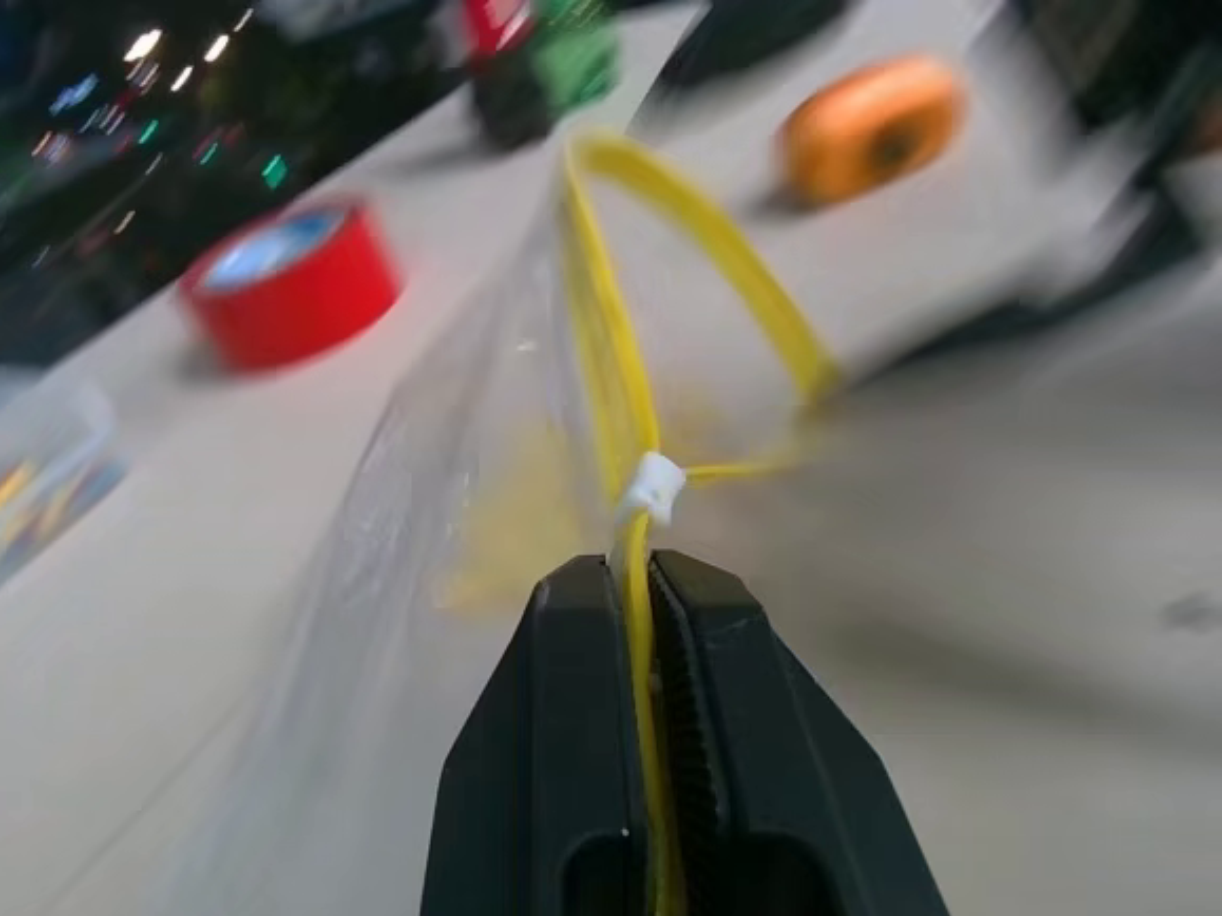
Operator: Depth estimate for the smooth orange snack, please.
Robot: approximately 321 mm
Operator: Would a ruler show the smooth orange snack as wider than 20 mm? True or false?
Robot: true
